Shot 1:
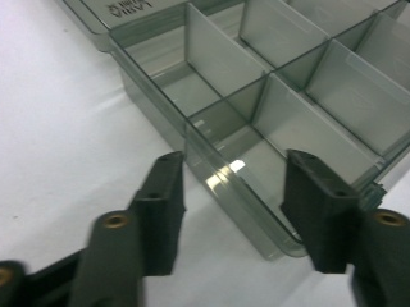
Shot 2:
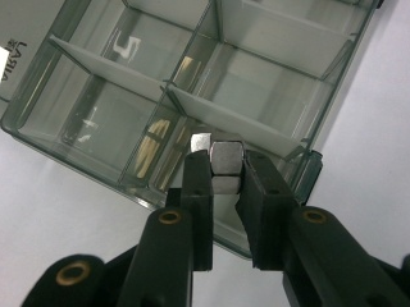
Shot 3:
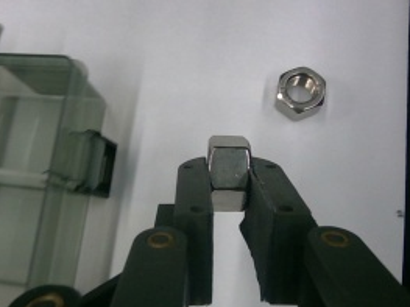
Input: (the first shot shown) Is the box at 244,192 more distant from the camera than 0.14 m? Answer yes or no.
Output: No
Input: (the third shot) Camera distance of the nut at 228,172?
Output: 0.092 m
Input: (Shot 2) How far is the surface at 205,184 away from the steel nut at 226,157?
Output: 0.017 m
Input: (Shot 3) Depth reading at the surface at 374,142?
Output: 0.159 m
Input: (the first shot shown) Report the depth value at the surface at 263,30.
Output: 0.182 m
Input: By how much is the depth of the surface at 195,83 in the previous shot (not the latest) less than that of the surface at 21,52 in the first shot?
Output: 0.024 m
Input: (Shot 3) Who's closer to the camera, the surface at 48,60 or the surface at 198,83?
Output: The surface at 48,60
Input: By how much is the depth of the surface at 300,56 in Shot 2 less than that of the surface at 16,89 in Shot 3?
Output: 0.027 m
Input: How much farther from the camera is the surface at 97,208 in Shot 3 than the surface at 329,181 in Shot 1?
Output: 0.089 m
